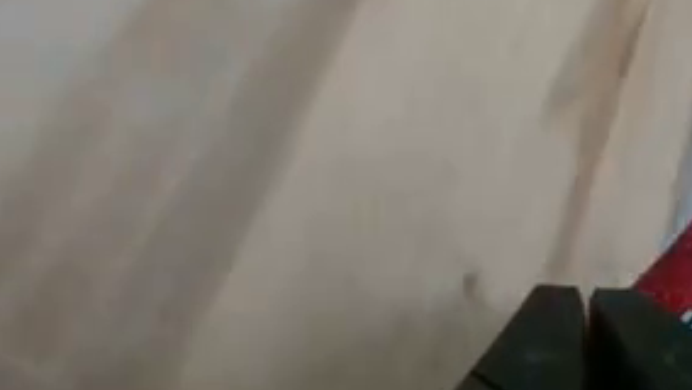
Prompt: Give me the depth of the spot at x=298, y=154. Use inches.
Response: Somewhere near 4 inches.

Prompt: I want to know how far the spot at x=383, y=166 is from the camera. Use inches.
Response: Around 4 inches.

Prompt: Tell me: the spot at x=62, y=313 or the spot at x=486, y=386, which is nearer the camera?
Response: The spot at x=486, y=386 is closer.

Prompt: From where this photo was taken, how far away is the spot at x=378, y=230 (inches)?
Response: Somewhere near 4 inches.

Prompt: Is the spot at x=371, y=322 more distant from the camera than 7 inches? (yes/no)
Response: no

